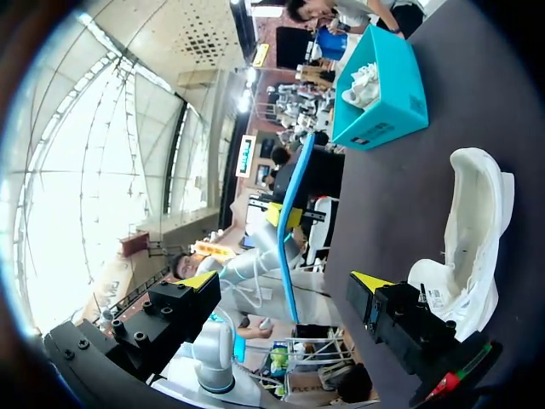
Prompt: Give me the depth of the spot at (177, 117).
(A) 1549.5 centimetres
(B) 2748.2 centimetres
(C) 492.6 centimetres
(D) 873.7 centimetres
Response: C

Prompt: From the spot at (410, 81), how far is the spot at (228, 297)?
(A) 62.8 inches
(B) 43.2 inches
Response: B

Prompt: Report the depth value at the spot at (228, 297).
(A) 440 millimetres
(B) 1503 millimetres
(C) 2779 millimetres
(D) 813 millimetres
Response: D

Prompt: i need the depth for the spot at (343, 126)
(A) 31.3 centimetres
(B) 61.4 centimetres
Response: B

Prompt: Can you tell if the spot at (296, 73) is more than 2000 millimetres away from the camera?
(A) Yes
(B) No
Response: A

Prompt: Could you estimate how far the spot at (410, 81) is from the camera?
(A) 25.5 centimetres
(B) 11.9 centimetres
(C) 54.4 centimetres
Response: A

